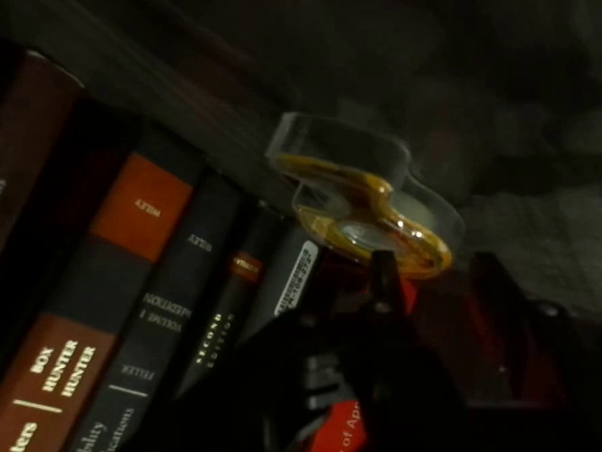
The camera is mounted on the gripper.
nearer to lens (the book spines @ <72, 354> / point <423, 332>) = book spines @ <72, 354>
point <168, 31> depth (from camera) (mm) = 145
foreground pick, point <337, 71> vs point <224, 84> = point <337, 71>
point <576, 184> z-depth (mm) = 128
point <320, 71> depth (mm) = 130
estimated 3D distance, point <423, 332> to the book spines @ <72, 354> (mm) = 180
distance from camera to point <557, 105> (mm) = 104
